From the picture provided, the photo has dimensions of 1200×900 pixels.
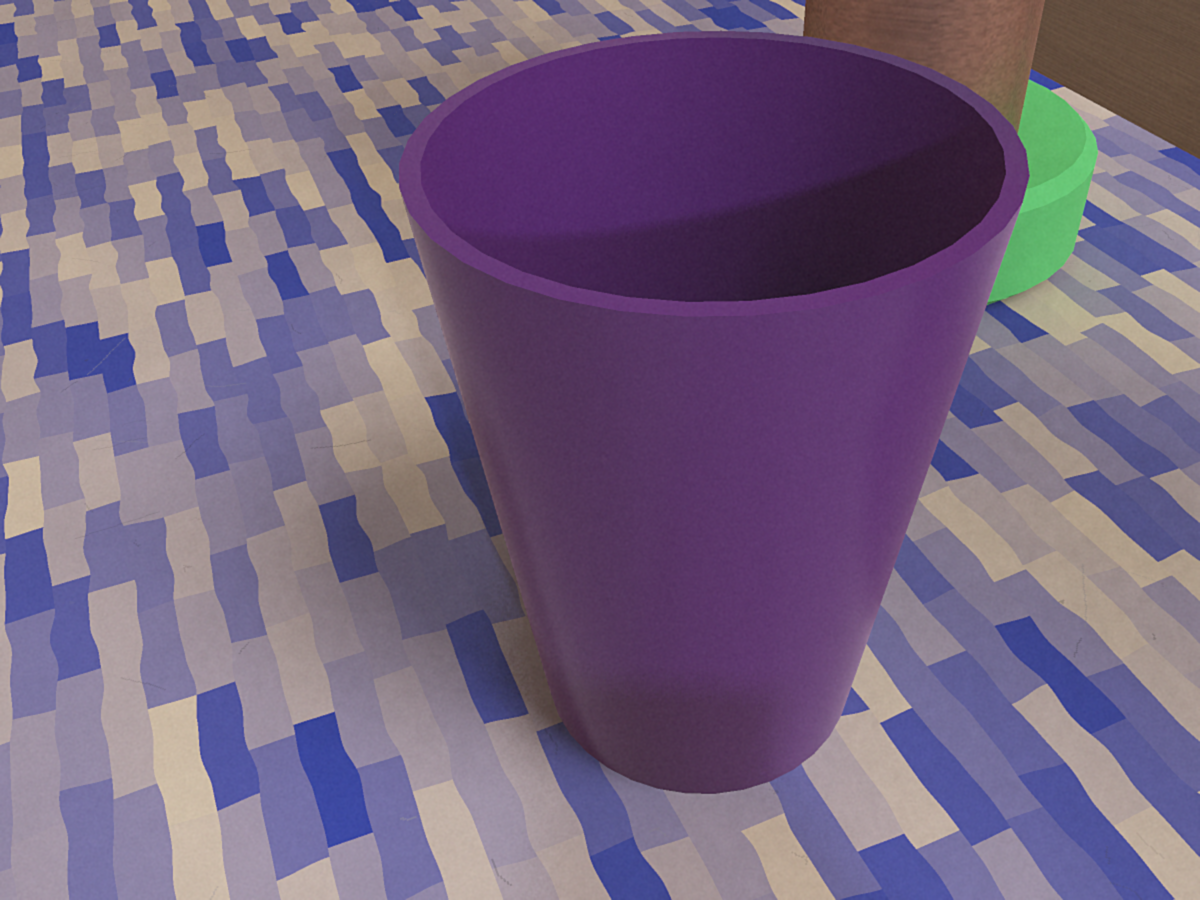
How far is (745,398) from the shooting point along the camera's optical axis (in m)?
0.139

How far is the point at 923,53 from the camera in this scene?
0.301m

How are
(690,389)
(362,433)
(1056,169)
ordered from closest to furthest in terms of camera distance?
(690,389)
(362,433)
(1056,169)

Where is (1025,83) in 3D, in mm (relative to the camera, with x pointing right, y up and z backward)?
(119, 103, -324)

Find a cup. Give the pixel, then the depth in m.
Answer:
[708,427], 0.143 m

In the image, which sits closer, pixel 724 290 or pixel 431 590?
pixel 724 290

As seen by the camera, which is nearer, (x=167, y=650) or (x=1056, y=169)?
(x=167, y=650)

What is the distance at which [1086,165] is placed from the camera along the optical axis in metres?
0.325

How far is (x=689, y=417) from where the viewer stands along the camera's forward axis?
0.142 meters

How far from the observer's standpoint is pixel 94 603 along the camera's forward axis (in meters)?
0.257

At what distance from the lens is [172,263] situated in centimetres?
36.9

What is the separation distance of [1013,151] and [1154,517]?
0.455 feet

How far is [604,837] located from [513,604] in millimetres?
60

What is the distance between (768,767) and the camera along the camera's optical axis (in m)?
0.210

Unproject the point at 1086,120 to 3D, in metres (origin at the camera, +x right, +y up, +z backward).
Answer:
(0.177, 0.120, -0.420)

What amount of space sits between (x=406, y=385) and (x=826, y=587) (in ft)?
0.555

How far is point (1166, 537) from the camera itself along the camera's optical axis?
0.848 feet

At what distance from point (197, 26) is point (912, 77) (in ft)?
1.462
